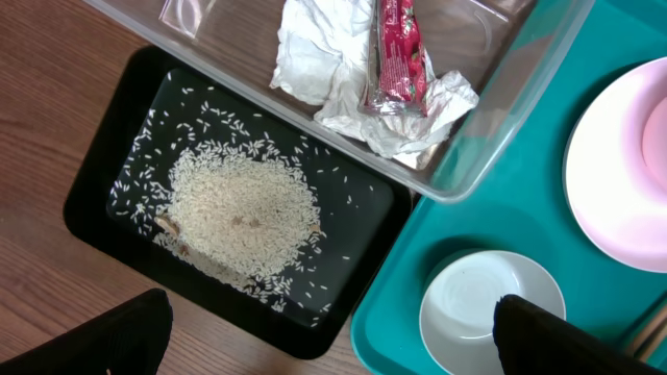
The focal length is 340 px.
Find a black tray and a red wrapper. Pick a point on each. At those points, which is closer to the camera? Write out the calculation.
Black tray: pixel (304, 342), depth ≈ 32.8 cm
Red wrapper: pixel (394, 93), depth ≈ 25.7 cm
Depths: 25.7 < 32.8
Closer: red wrapper
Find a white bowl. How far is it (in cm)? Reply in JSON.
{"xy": [492, 274], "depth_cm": 32.2}
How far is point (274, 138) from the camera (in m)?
0.32
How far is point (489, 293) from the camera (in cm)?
32.5
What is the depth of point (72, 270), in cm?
34.8
